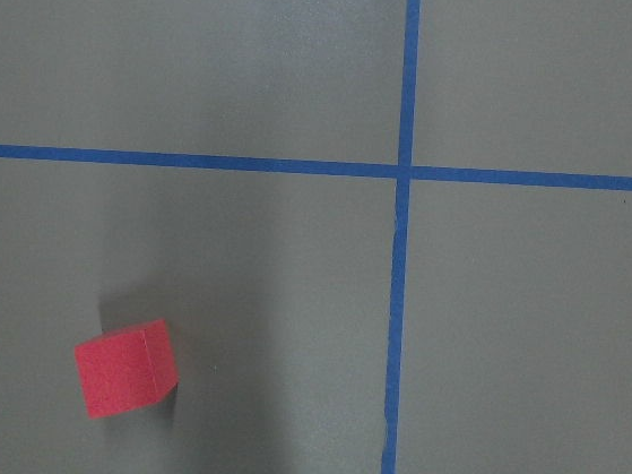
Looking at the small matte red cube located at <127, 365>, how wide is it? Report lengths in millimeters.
68mm wide.
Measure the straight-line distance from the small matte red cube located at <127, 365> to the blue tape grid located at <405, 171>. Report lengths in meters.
roughly 0.242m
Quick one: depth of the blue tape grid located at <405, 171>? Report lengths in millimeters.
I'd say 395mm.
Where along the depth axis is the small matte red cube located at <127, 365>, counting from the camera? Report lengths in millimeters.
348mm from the camera.
